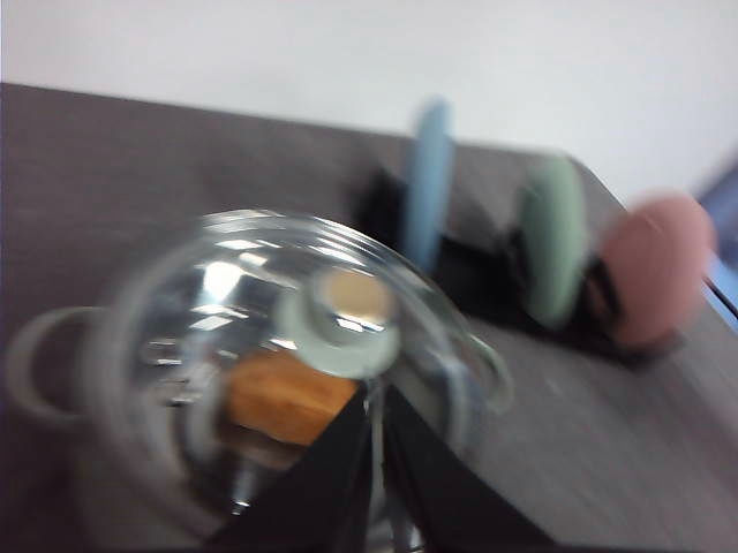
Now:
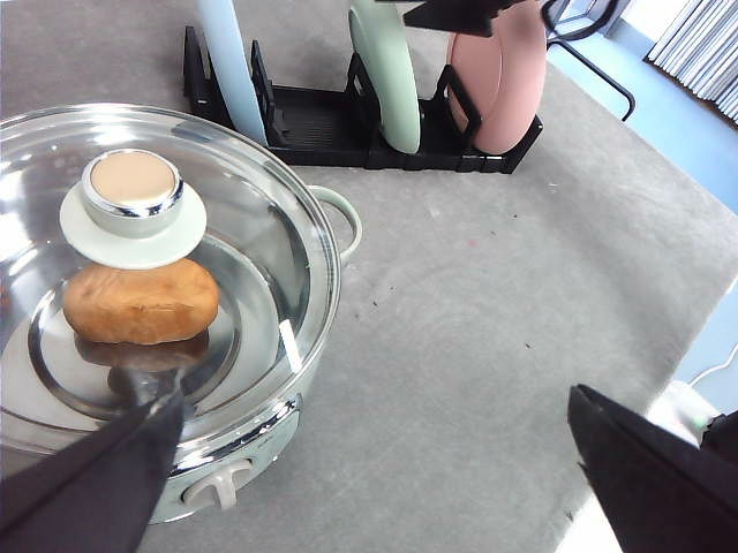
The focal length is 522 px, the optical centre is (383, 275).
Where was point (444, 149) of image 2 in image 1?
[575, 328]
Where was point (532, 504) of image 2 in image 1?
out of view
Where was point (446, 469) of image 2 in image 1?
out of view
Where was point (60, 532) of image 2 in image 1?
on the gripper
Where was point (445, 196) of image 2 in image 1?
[565, 373]
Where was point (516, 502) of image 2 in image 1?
out of view
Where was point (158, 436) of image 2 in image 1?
on the gripper
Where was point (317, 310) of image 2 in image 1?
hidden
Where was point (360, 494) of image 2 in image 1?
out of view
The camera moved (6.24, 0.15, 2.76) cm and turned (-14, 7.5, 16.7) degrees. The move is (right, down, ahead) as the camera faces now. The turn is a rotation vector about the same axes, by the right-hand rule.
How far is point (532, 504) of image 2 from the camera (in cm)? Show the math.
In image 1: out of view, so can't triangulate
Depth by eye ≈ 43.7 cm
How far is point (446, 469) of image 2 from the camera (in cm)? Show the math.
In image 1: out of view, so can't triangulate
Depth by eye ≈ 43.2 cm
